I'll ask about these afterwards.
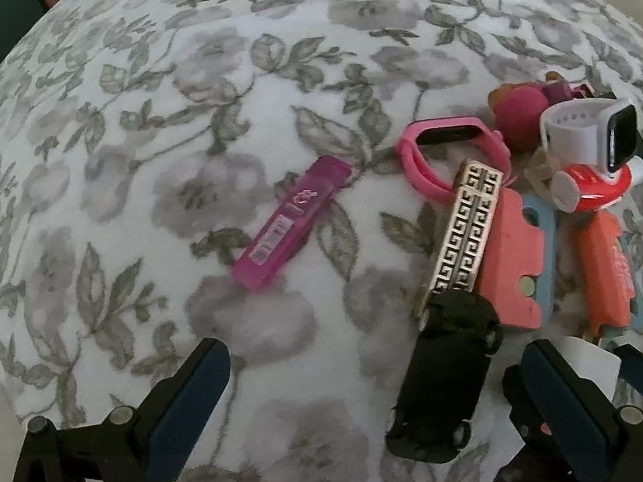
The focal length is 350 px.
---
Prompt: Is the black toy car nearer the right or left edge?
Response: Right.

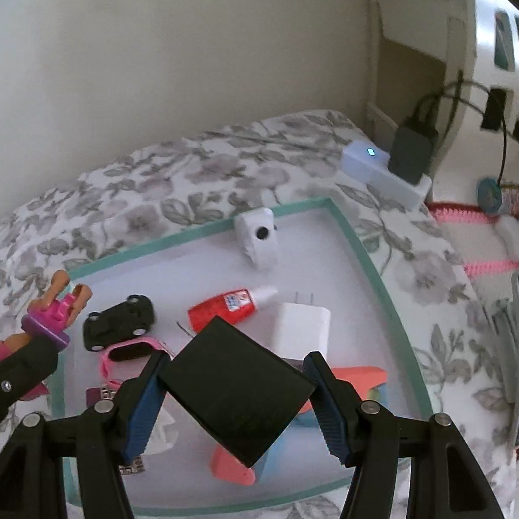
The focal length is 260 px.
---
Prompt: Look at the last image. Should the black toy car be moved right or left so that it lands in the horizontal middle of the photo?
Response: Right.

